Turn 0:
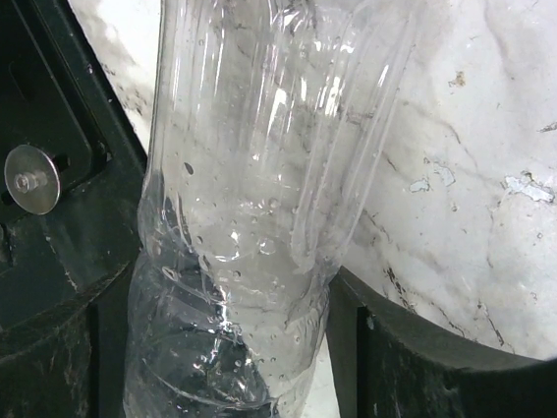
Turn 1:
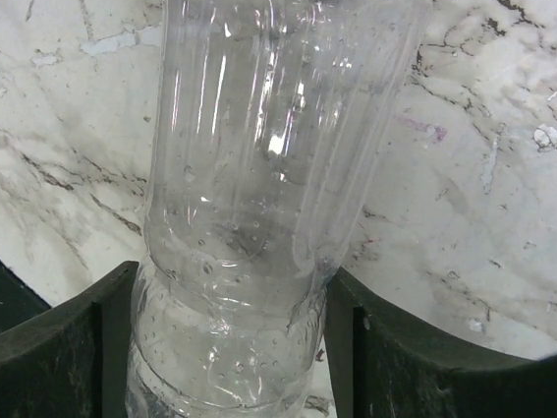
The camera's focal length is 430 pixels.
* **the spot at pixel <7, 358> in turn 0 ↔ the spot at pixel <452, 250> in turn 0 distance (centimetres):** 12.6
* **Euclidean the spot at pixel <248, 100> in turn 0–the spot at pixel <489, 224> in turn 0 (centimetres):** 8.7
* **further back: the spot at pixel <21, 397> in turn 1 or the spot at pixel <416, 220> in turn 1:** spot at pixel <416, 220> in turn 1
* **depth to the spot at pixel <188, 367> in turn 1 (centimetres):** 16.0
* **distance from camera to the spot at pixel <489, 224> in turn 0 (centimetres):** 13.6
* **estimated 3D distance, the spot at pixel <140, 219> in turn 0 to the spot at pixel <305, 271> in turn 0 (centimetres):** 6.6
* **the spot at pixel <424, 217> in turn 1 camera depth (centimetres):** 16.1
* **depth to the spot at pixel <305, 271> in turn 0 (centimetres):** 15.6
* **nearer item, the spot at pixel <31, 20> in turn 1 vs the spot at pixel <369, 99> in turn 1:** spot at pixel <369, 99> in turn 1
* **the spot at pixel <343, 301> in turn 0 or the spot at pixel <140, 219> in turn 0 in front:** spot at pixel <343, 301> in turn 0
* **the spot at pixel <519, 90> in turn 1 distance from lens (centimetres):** 14.1
